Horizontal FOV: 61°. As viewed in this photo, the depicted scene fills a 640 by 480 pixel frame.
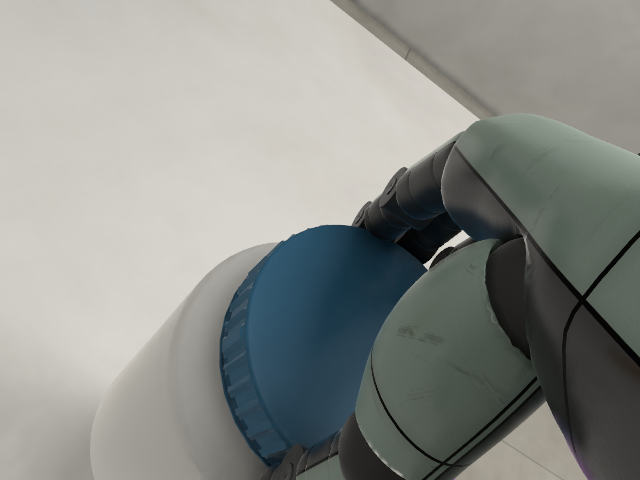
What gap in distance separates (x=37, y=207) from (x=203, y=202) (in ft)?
0.53

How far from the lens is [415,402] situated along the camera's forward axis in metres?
0.09

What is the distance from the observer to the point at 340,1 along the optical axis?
8.076 feet

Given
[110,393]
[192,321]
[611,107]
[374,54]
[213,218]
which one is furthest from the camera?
[611,107]

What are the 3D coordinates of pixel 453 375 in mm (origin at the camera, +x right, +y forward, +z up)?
(22, 88, -22)

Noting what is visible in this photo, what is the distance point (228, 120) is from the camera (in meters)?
0.66

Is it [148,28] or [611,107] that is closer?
[148,28]

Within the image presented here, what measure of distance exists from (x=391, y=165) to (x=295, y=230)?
223 mm

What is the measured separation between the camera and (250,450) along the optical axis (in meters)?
0.17

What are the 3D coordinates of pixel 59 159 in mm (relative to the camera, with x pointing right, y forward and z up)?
(-252, 524, 78)

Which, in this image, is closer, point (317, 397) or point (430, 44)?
point (317, 397)

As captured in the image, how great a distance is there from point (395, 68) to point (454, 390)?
892mm

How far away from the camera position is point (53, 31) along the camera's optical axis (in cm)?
59.3

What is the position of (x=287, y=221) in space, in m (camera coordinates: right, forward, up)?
(-0.038, 0.633, 0.022)

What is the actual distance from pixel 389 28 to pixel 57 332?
2418 mm

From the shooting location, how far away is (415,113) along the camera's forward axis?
0.88m

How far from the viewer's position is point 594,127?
8.416ft

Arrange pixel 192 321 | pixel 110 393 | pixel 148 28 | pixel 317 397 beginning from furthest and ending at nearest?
pixel 148 28, pixel 110 393, pixel 192 321, pixel 317 397

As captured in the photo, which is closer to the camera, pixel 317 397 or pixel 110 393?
pixel 317 397

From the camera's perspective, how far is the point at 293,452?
139 millimetres

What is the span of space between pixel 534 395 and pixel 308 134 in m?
0.66

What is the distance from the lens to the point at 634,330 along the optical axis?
60 millimetres

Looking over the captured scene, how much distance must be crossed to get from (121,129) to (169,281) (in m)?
0.18
